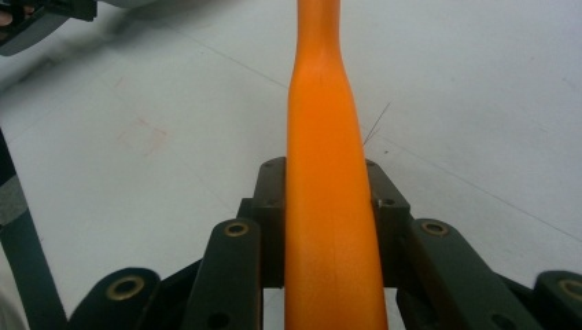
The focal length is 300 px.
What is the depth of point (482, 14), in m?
0.212
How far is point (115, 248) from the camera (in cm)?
18.9
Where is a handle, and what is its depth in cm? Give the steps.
Position in the image: (323, 138)
Edge pixels: (286, 165), (365, 165)
Size in pixels = 365 − 286 = 79 px
Physical size ≈ 2.3 cm
Depth = focal length × physical size ÷ size in pixels = 300 × 2.3 ÷ 79 = 8.7 cm
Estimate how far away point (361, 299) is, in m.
0.065
